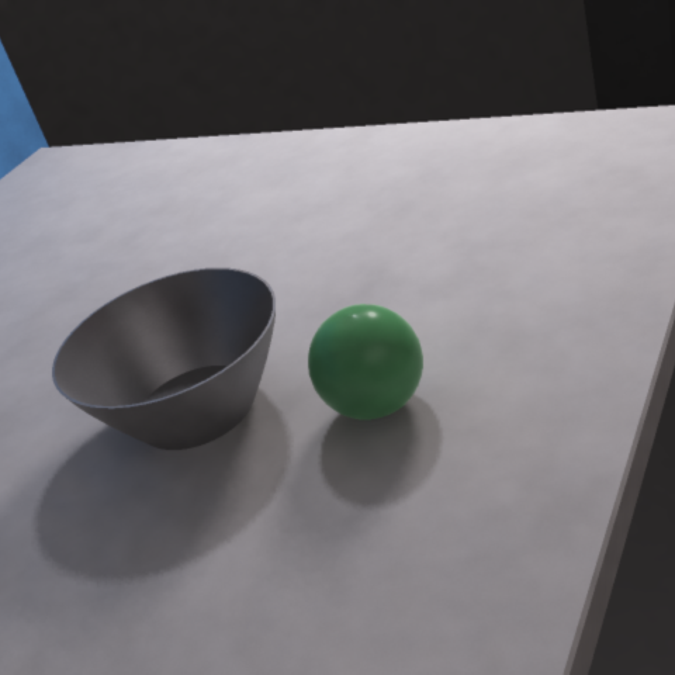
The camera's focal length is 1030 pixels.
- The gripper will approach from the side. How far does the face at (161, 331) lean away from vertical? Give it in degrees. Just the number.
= 29
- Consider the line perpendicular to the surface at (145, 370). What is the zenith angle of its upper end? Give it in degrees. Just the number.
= 59
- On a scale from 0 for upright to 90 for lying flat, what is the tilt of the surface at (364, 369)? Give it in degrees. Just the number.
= 28
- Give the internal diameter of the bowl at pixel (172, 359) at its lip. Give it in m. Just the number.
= 0.14
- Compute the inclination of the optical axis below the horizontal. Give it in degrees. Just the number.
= 33
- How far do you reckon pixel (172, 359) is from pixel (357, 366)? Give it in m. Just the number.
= 0.18
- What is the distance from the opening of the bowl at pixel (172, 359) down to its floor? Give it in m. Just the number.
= 0.06
